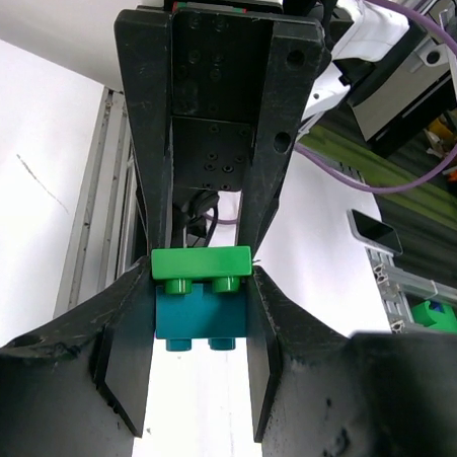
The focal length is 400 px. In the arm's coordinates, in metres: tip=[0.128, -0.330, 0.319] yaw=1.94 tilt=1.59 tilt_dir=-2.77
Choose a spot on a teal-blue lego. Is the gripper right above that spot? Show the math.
Teal-blue lego: at (201, 314)
Going straight down, the gripper lands at: (39, 437)
Offset right in the image ≈ -0.003 m
Offset up in the image ≈ -0.020 m, ignoring height (the point only appears above the landing spot because of the viewpoint)
Image right, in the arm's axes = (cos(yaw), sin(yaw)) = (cos(1.94), sin(1.94)) = (-0.361, 0.933)
Image up, in the arm's axes = (-sin(yaw), cos(yaw)) = (-0.933, -0.361)
Move = offset right × image right + offset up × image up = -0.003 × (-0.361, 0.933) + (-0.020) × (-0.933, -0.361) = (0.020, 0.004) m
Target = tip + move = (0.128, -0.330) + (0.020, 0.004) = (0.148, -0.326) m
Distance to move = √(0.020² + 0.004²) = 0.02040 m
Lined up (within 0.02 m)? 0.02040 ≥ 0.02, so no
